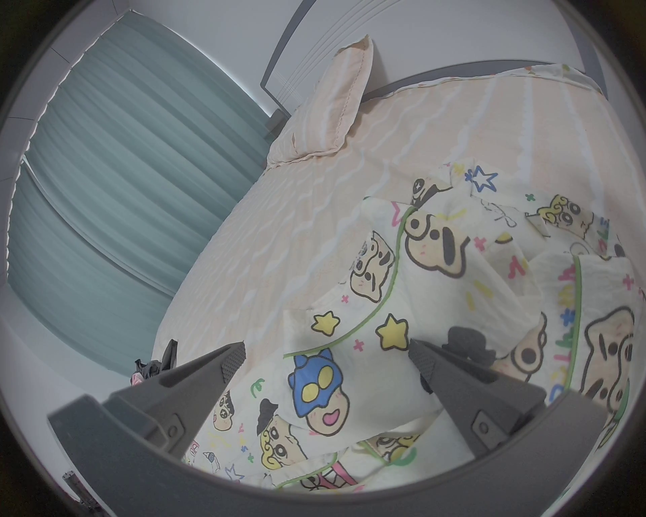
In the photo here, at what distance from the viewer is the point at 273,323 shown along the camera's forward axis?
0.183 m

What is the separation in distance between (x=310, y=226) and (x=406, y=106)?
0.352 m

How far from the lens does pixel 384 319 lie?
0.103 meters

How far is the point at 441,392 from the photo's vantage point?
0.173ft

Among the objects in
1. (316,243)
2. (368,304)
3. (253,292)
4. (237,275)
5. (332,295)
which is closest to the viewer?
(368,304)

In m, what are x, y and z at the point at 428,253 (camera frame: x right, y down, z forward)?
(0.056, -0.003, 0.083)

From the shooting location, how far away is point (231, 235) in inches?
23.73

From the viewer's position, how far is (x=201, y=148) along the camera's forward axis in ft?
3.369

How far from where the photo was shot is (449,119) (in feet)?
0.581

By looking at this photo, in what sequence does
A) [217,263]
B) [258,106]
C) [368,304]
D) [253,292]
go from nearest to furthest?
[368,304] < [253,292] < [217,263] < [258,106]

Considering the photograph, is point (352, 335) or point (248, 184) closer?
point (352, 335)

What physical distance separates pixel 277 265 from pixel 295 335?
0.432 ft

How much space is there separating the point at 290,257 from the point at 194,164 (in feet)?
4.704

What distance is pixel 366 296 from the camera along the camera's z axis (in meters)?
0.122

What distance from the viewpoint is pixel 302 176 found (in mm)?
400

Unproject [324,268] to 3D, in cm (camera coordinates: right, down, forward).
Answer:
(0.2, 0.9, 17.9)

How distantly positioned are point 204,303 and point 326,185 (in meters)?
0.424

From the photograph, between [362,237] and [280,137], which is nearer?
[362,237]

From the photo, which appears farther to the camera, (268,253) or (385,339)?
(268,253)

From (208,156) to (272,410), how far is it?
1.581m

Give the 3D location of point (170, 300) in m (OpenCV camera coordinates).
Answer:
(-1.397, 0.378, 1.252)

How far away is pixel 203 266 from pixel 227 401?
0.734 meters

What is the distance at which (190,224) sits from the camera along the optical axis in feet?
3.873
